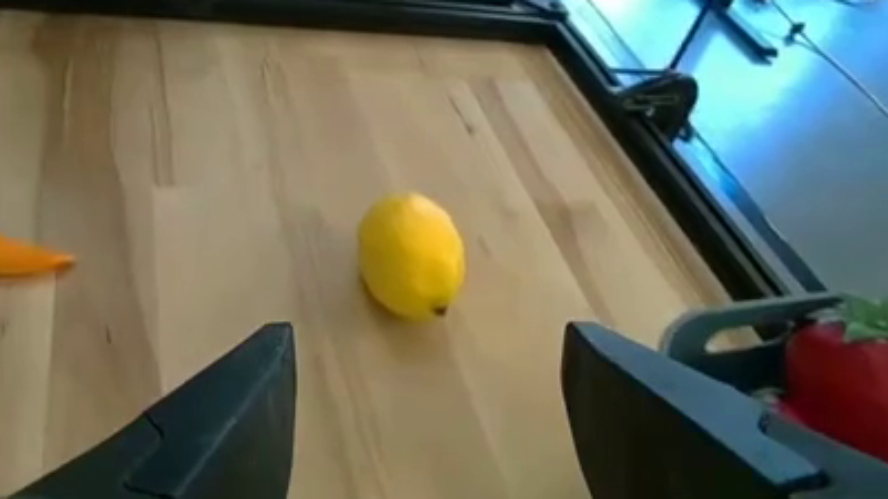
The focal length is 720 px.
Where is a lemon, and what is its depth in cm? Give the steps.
Pixel: (409, 238)
Edges: (410, 194), (410, 318)
Apparent size = 318 − 194 = 124 px
Real size ≈ 6.0 cm
Depth = focal length × real size ÷ apparent size = 720 × 6.0 ÷ 124 = 34.8 cm
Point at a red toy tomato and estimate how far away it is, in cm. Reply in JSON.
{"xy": [886, 384], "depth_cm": 26.0}
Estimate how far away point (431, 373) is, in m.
0.333
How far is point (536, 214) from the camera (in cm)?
43.4
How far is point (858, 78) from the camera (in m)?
2.971
